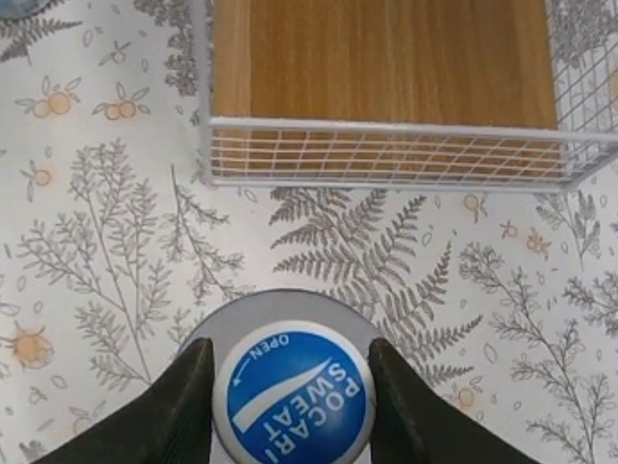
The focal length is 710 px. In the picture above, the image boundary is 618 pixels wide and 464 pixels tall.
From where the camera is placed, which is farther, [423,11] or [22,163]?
[423,11]

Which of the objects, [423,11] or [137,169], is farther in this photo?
[423,11]

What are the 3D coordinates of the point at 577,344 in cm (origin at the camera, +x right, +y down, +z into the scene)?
(14.5, 6.1, 37.7)

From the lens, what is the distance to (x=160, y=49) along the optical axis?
0.397 metres

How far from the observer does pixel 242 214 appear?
378 mm

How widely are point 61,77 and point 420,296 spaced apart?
0.750 feet

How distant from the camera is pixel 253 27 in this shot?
39.1 centimetres

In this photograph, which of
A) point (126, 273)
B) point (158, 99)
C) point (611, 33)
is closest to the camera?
point (126, 273)

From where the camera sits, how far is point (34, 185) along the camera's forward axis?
37.1cm

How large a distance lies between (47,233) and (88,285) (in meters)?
0.035

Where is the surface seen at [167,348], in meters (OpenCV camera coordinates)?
(-0.072, 0.060, 0.357)

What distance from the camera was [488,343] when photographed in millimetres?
373

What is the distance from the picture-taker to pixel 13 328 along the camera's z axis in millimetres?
352

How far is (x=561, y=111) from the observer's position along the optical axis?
1.321 ft

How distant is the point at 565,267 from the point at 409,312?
9.2 cm

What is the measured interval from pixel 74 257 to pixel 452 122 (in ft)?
0.703

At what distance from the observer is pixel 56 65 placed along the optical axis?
0.389 meters

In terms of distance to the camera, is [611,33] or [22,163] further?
[611,33]

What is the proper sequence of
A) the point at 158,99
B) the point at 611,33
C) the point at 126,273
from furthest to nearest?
1. the point at 611,33
2. the point at 158,99
3. the point at 126,273

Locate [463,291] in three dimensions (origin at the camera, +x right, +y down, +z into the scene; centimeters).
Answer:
(8.3, 3.2, 37.9)

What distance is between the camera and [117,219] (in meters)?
0.371

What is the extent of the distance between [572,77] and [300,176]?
0.571 ft

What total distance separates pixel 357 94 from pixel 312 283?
106 mm
